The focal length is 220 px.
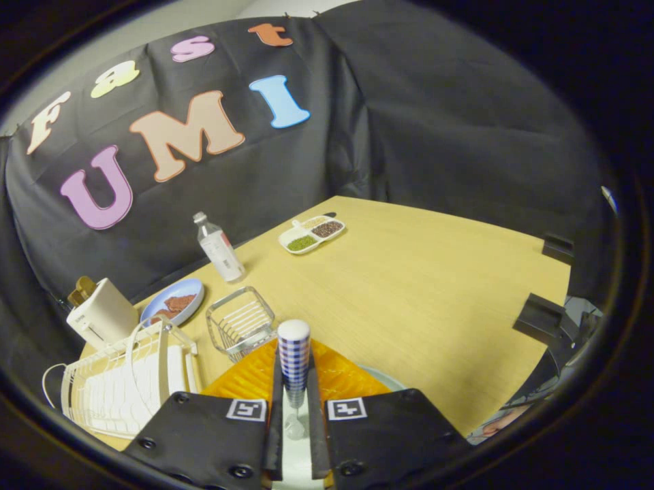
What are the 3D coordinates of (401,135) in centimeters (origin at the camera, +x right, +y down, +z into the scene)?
(32.6, -52.0, 79.0)

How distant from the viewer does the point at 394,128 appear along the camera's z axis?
0.79 m

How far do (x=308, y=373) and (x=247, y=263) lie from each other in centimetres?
50.9

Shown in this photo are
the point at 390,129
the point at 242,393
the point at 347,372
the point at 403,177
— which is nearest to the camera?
the point at 242,393

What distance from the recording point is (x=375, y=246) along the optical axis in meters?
0.45

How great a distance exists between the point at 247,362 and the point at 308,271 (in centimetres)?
34.1

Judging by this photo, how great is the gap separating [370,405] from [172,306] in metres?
0.54

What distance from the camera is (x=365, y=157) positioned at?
0.89m

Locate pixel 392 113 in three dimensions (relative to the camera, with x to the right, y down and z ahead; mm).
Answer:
(295, -625, 744)

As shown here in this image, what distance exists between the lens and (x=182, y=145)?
23.44 inches

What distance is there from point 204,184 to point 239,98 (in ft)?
1.41

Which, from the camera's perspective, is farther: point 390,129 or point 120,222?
point 390,129

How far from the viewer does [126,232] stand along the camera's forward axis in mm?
564

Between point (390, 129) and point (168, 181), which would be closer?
point (168, 181)

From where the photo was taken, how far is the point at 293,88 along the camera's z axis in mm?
712

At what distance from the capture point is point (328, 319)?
1.011 ft

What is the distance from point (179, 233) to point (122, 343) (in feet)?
1.85

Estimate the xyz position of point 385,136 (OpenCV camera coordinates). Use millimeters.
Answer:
(271, -545, 851)

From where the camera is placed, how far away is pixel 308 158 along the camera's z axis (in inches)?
32.31

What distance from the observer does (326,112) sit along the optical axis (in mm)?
770

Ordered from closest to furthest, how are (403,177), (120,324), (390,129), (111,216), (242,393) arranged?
(242,393) → (120,324) → (111,216) → (390,129) → (403,177)

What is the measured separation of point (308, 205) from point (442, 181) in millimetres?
558
